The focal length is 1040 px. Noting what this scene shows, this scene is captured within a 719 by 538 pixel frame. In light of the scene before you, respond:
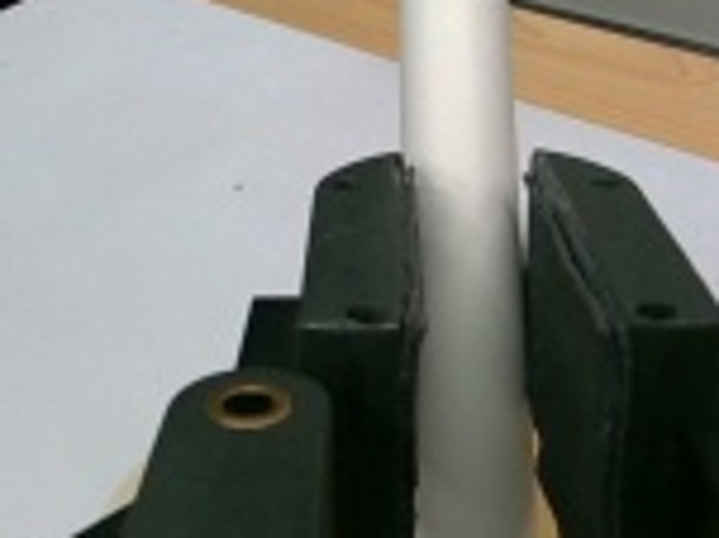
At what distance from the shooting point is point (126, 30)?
0.46 meters

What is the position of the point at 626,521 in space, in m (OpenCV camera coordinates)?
(0.019, 0.018, 0.076)

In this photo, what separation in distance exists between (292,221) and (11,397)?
99 millimetres

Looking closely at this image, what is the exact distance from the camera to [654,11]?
4.952 feet

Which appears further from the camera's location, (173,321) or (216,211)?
(216,211)

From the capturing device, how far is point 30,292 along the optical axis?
31.8 cm

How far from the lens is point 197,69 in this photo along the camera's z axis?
0.42 metres

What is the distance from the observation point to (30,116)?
41.0cm

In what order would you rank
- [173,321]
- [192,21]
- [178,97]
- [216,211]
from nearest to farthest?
1. [173,321]
2. [216,211]
3. [178,97]
4. [192,21]

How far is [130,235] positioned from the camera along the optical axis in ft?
1.10

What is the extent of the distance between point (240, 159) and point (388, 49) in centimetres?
12.2

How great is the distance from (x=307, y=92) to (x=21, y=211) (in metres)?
0.11

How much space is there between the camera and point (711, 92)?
39.4 cm

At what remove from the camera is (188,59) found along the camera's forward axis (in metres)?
0.43

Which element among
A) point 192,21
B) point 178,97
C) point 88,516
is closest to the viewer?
point 88,516

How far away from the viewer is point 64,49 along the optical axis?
45.5 cm

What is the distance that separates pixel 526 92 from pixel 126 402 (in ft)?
0.70

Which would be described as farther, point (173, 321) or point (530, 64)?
point (530, 64)

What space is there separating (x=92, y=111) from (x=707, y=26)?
1.25m

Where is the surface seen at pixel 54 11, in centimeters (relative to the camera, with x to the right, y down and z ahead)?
(-14.7, -12.5, 49.3)

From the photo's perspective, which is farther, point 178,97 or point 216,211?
point 178,97

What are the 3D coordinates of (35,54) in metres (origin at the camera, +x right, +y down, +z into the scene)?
(-0.144, -0.096, 0.456)
